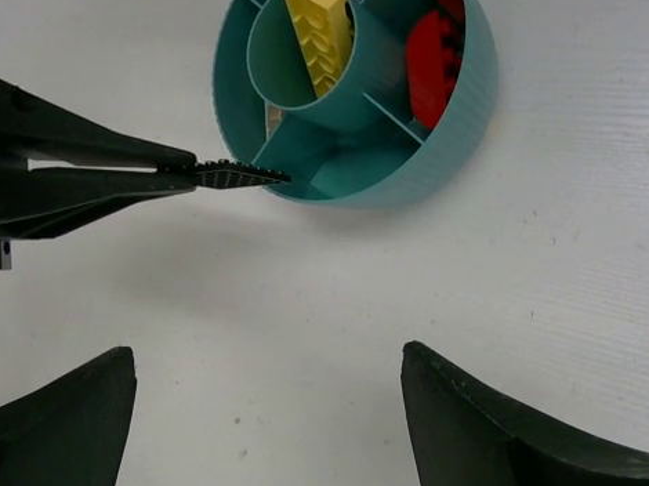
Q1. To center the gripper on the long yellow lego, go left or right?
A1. right

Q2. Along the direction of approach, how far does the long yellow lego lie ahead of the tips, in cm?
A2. roughly 16.7 centimeters

